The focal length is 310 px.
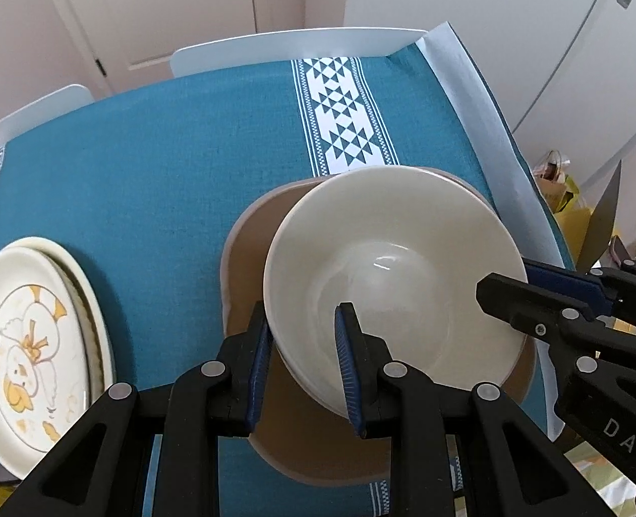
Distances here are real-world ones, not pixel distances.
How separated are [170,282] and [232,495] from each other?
162 mm

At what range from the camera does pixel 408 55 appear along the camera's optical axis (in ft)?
0.877

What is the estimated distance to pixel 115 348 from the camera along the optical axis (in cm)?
18.7

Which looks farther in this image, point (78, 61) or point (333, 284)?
point (78, 61)

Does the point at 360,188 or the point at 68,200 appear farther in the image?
the point at 68,200

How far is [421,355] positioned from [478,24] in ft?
1.677

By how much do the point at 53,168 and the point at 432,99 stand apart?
401 millimetres

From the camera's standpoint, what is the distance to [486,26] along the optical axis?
1.128ft

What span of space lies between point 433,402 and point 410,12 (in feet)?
1.610

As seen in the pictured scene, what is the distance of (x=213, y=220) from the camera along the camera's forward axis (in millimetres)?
223

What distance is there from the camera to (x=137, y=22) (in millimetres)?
774

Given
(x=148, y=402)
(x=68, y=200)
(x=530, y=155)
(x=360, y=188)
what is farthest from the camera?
(x=530, y=155)

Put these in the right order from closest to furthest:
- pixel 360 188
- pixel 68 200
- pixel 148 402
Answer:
pixel 148 402 < pixel 360 188 < pixel 68 200

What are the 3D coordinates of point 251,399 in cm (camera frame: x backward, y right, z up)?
(-7.3, -1.7, -3.7)

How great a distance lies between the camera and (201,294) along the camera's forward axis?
206mm

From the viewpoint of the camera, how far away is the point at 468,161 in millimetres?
244

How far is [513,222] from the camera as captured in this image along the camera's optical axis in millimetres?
210

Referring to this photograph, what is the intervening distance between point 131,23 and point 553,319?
55.38 inches

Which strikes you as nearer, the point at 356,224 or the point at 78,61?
the point at 356,224

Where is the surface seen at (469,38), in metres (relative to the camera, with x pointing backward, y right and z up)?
(-0.373, 0.262, 0.360)

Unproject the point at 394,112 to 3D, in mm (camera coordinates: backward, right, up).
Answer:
(-261, 73, 136)

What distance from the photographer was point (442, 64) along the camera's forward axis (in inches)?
9.25

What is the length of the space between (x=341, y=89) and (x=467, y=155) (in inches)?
5.30
